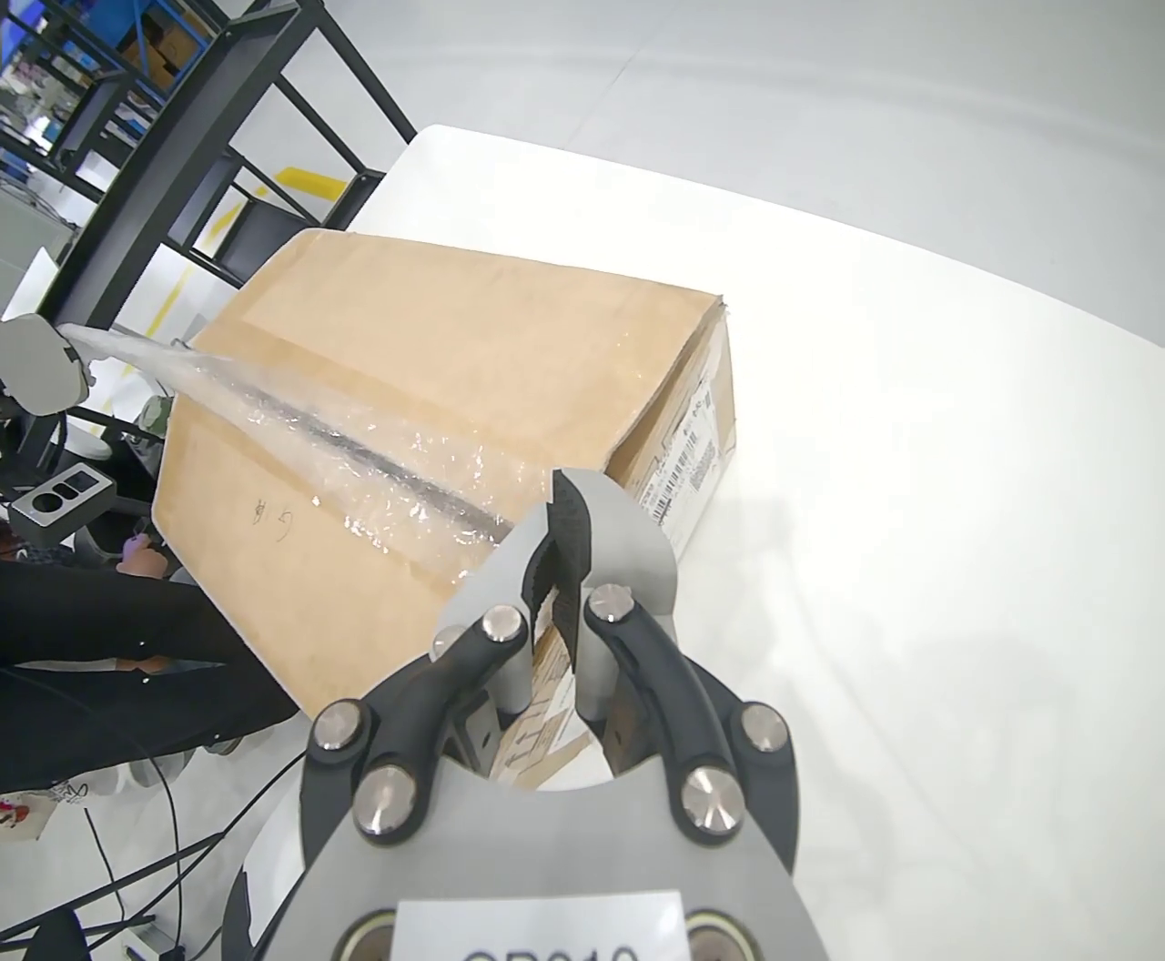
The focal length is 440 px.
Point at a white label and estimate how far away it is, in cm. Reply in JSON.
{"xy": [612, 925], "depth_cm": 4.7}
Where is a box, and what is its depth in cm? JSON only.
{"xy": [556, 365], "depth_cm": 16.9}
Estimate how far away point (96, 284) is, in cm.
56.5
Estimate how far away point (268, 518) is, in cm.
22.5
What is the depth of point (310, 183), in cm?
173.7
